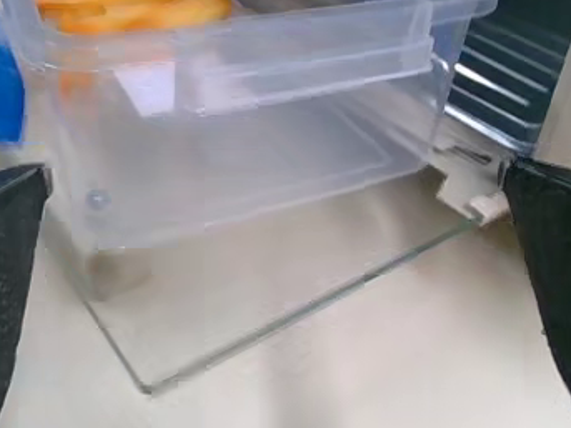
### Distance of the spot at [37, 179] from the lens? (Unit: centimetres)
Around 9.5 cm

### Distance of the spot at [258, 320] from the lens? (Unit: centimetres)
Around 21.8 cm

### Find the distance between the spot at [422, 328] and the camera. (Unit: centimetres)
Around 22.0 cm

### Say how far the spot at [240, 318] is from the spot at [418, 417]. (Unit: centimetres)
Around 6.2 cm

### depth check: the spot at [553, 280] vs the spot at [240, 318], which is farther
The spot at [240, 318]

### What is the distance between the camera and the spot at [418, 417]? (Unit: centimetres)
Around 19.3 cm

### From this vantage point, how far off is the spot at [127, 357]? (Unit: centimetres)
Around 20.3 cm

